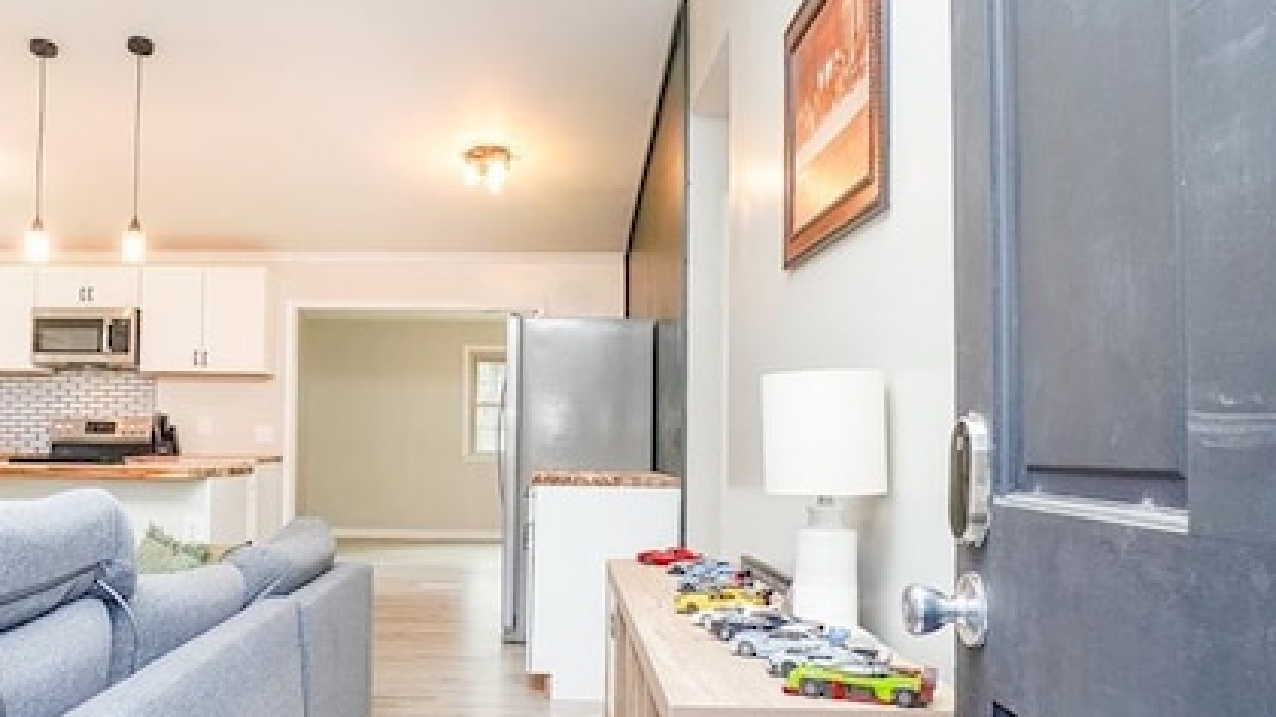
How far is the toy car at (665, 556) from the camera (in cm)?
233.4
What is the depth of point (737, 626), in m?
1.442
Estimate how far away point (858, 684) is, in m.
1.066
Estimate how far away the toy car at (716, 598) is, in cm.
171.1
